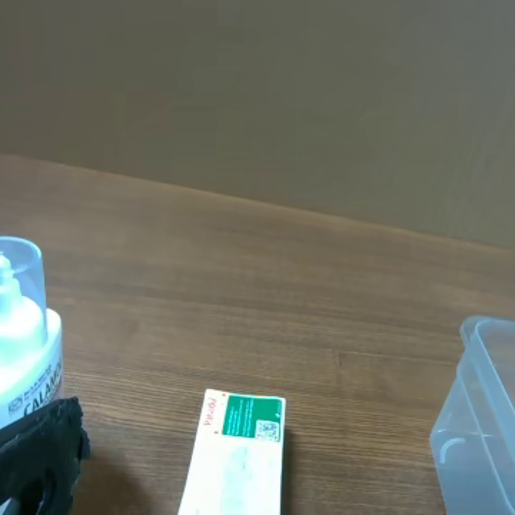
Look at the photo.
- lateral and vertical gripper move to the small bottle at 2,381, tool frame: 12 cm to the left, then 5 cm down
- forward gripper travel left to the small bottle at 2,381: 7 cm
